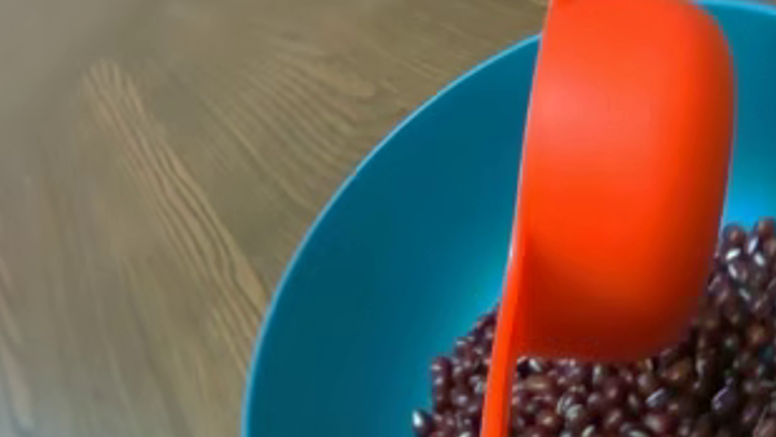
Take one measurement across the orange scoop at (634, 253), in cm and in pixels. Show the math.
Actual size: about 3.0 cm
Edge pixels: (514, 235), (708, 264)
Size in the image = sqrt((708 - 514)^2 + (264 - 235)^2) = 196 px
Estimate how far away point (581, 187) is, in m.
0.112
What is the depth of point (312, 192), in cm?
45.6
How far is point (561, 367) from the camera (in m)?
0.232
